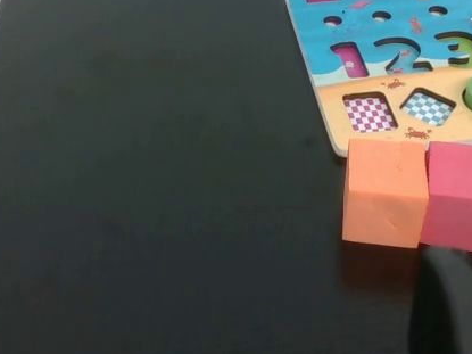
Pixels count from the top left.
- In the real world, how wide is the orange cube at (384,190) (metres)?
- I'd put it at 0.038 m.
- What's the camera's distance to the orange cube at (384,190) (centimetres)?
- Close to 32.6 cm.
